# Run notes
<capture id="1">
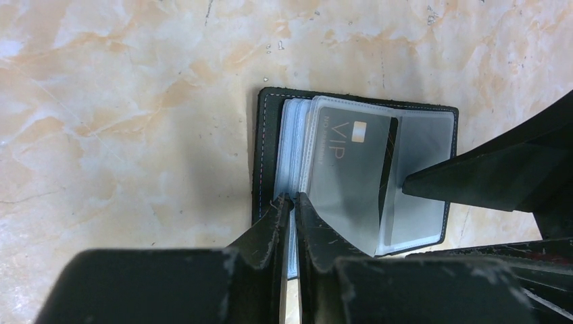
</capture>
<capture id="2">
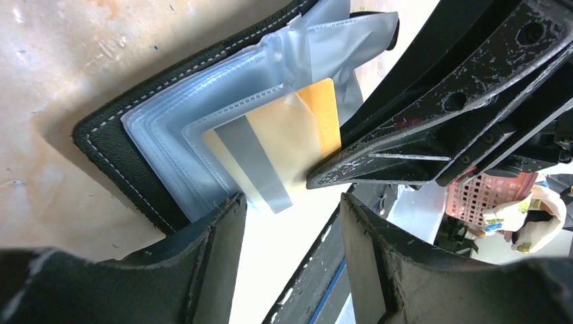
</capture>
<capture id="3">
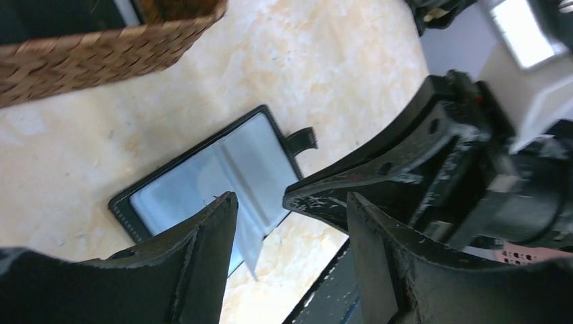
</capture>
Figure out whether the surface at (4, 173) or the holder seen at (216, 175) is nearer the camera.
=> the surface at (4, 173)
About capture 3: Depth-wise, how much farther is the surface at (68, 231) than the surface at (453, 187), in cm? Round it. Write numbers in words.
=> three centimetres
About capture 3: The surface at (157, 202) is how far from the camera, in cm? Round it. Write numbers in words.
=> twenty centimetres
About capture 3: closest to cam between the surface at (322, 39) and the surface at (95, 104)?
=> the surface at (95, 104)
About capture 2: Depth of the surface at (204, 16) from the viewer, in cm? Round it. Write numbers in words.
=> twelve centimetres
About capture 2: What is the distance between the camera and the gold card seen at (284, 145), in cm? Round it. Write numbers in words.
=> fourteen centimetres
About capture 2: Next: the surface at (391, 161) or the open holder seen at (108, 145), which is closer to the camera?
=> the open holder seen at (108, 145)
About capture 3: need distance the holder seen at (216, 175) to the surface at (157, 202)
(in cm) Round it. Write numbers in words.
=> five centimetres
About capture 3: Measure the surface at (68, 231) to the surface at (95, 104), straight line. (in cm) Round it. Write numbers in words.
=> eight centimetres
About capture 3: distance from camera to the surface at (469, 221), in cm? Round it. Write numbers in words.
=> fourteen centimetres
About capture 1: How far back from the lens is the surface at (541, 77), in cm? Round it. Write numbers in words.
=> twenty-seven centimetres
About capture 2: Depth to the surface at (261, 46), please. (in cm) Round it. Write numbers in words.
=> twelve centimetres
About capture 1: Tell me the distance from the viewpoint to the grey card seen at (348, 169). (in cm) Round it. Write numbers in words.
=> seventeen centimetres
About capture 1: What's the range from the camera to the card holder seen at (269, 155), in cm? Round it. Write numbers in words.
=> fifteen centimetres
